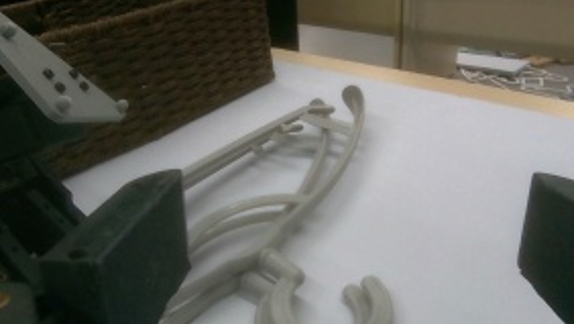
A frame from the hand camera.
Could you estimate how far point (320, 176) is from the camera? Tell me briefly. 15 in or so.
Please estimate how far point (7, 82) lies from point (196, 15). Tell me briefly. roughly 11 in
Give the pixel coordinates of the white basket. This image doesn't seem to have a white basket in it.
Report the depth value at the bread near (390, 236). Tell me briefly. I don't see any bread in this image.
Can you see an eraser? No
